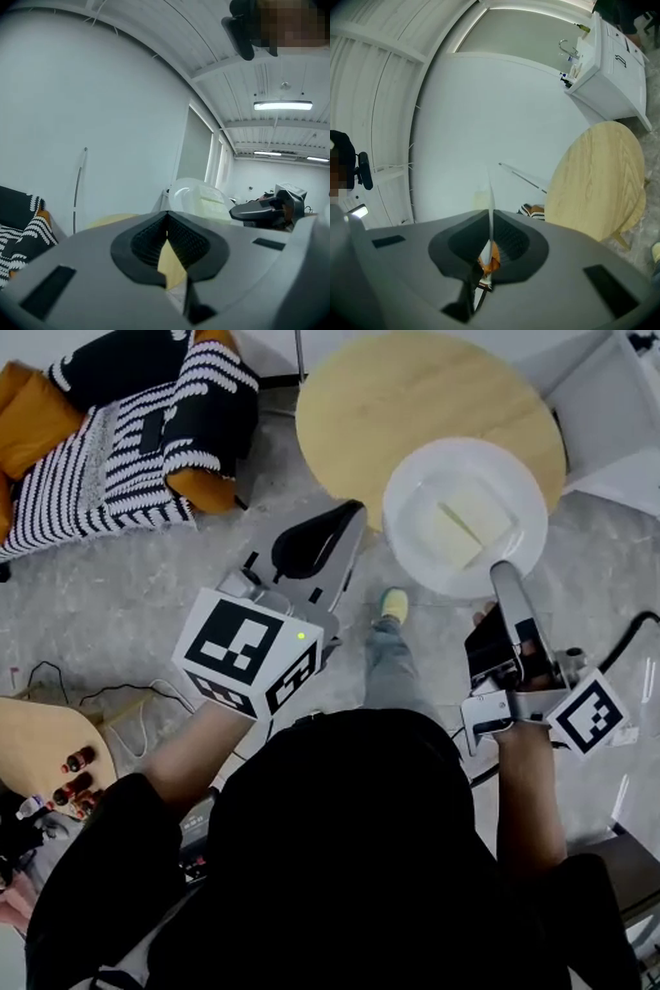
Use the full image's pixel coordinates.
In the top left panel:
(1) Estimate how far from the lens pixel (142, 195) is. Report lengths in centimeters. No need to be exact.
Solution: 106 centimeters or so.
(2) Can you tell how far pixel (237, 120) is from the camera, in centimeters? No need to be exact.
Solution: Estimated at 198 centimeters.
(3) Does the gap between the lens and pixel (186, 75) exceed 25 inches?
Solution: yep
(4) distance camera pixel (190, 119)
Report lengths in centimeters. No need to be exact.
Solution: 159 centimeters.
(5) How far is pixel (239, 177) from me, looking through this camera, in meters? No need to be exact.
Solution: Around 3.20 meters.
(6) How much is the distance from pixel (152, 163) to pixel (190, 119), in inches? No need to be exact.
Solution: Roughly 43 inches in a straight line.
